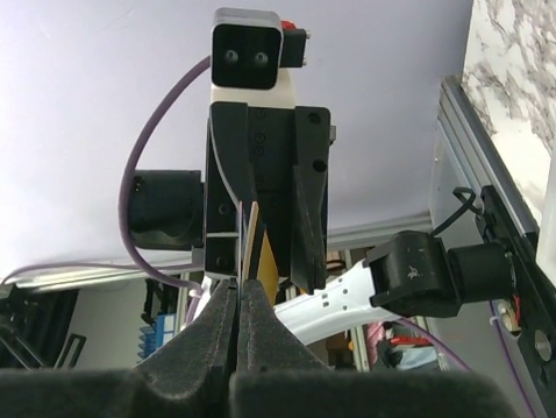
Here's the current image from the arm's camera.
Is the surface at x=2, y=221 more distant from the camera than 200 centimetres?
no
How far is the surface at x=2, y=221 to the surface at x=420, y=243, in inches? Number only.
28.9
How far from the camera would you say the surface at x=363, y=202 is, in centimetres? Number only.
84.0
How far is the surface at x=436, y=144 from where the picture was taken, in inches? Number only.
29.2
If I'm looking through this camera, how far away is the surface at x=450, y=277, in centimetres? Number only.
48.5
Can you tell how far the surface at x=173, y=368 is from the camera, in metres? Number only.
0.075
